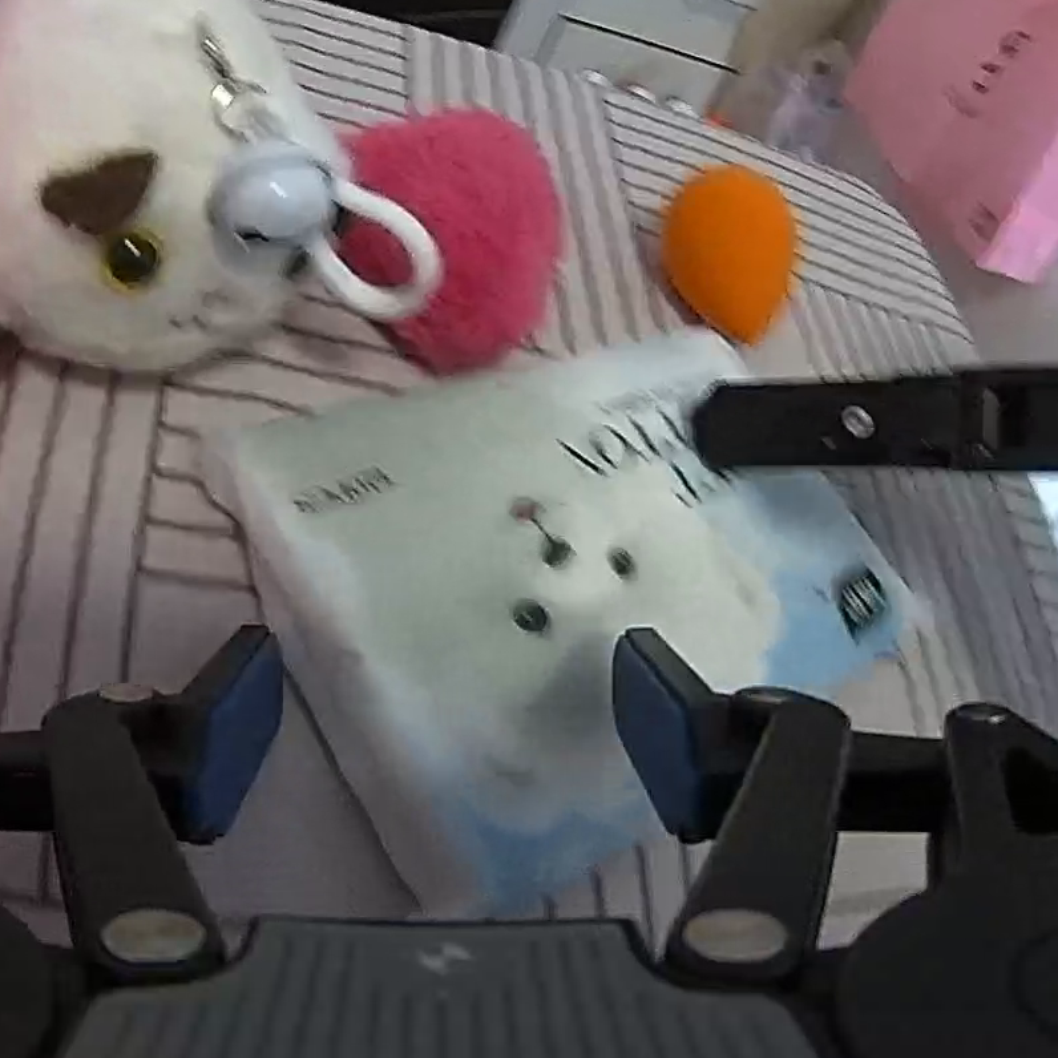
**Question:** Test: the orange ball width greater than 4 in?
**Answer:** nope

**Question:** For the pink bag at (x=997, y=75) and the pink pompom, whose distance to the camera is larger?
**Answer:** pink bag

